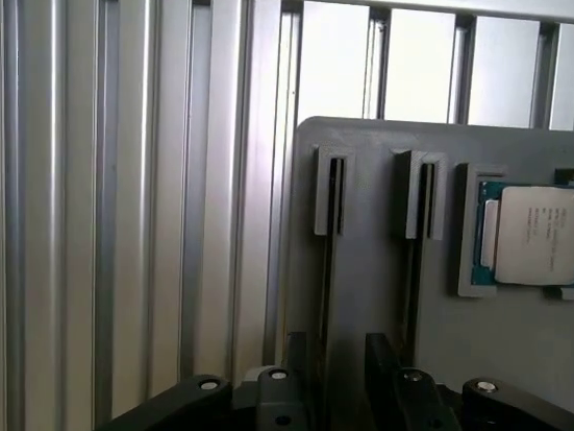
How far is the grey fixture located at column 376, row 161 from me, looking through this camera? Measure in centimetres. The depth is 18.2 cm.
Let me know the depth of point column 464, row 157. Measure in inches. 7.1 in, roughly.
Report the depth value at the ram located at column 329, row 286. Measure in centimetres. Maybe 17.8 cm.
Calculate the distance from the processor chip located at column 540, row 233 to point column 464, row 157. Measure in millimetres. Around 46 mm.
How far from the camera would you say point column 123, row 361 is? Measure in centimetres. I'd estimate 19.4 cm.
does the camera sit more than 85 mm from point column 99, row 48 yes
